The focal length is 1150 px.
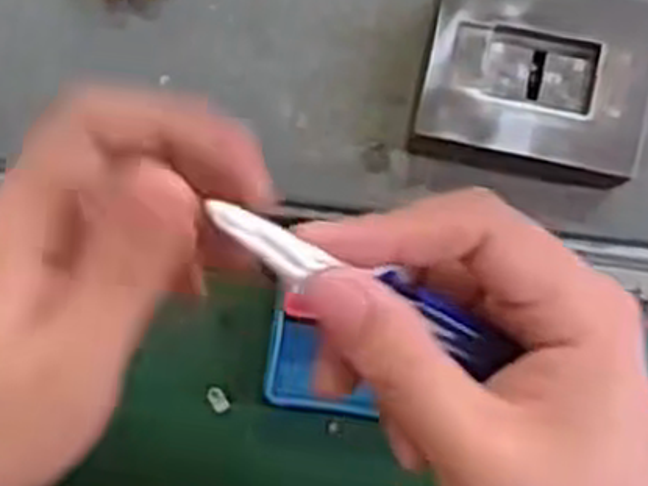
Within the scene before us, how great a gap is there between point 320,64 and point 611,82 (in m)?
0.106

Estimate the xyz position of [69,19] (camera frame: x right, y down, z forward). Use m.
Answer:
(-0.101, -0.089, 0.448)

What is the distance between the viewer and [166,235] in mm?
277

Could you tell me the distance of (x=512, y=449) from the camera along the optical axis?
290 mm

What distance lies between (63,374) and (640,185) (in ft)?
0.849

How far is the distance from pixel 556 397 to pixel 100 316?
11.4 cm

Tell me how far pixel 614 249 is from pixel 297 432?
14.2 cm

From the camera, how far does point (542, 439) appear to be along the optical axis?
0.955 ft

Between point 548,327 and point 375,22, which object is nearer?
point 548,327

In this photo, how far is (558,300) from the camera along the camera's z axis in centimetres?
28.5

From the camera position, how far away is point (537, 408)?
11.41 inches

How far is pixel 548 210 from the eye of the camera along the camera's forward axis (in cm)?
45.7

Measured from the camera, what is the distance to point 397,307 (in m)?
0.284

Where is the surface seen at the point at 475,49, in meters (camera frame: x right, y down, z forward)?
(0.054, -0.071, 0.436)

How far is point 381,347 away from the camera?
0.284 m

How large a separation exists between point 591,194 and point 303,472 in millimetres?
157

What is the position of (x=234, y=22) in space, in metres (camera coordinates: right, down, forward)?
(-0.036, -0.086, 0.453)

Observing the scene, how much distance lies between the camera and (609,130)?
43.2 centimetres

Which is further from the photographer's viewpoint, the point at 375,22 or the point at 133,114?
the point at 375,22
